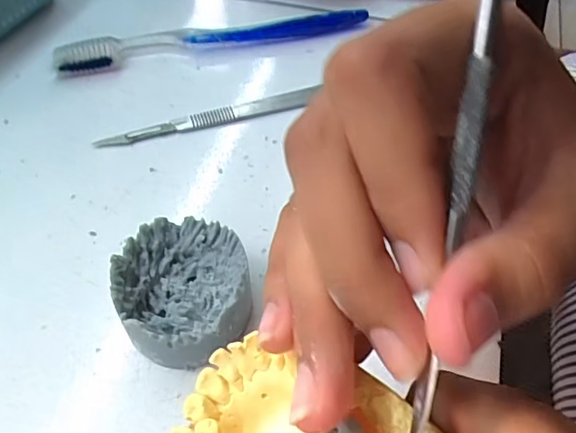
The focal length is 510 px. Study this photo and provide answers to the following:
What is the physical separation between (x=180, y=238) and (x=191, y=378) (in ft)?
0.17

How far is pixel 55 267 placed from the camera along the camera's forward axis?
217mm

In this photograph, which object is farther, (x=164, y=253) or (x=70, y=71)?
(x=70, y=71)

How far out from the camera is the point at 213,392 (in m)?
0.12

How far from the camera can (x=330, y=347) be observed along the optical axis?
0.319 feet

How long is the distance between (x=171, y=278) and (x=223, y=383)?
0.275 feet

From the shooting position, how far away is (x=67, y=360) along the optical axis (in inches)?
7.61

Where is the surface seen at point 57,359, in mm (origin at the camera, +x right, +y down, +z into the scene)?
(-87, 54, 193)

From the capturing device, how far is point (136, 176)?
24.8 centimetres

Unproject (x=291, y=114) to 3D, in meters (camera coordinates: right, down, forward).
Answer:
(0.002, -0.055, 0.275)

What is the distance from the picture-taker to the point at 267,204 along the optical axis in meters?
0.24

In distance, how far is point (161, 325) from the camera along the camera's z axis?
0.19 metres

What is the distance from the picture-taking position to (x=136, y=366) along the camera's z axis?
0.19 metres

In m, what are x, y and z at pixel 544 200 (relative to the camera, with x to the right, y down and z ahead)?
(0.054, -0.003, 0.107)

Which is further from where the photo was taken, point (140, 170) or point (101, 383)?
point (140, 170)

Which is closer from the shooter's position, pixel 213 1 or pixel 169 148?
pixel 169 148

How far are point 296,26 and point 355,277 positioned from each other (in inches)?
9.98

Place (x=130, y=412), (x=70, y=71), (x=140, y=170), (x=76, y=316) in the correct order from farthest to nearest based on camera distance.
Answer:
(x=70, y=71)
(x=140, y=170)
(x=76, y=316)
(x=130, y=412)

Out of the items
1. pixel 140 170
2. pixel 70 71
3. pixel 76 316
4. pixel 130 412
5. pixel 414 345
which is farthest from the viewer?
pixel 70 71

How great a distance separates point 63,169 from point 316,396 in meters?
0.20

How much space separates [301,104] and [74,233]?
133 mm

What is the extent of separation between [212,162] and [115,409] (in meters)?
0.12

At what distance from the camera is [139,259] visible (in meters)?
0.20
